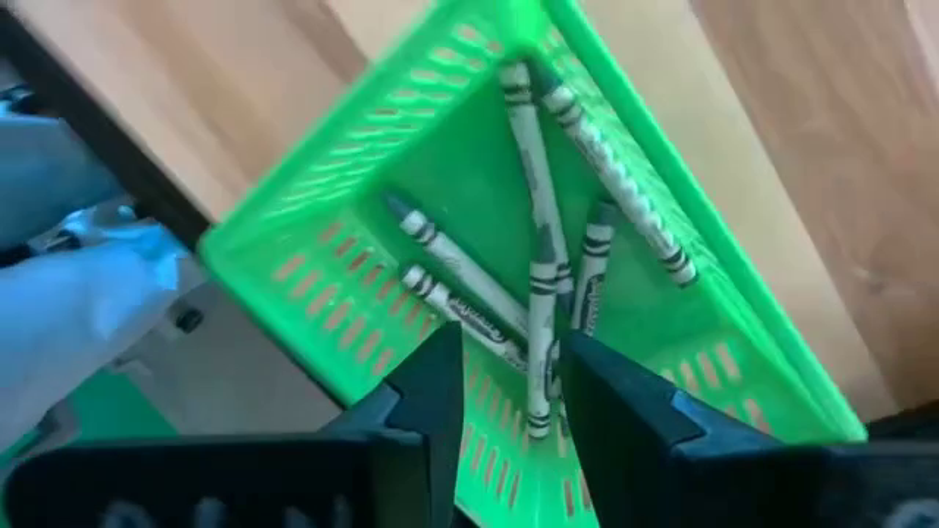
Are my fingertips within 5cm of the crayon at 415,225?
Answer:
no
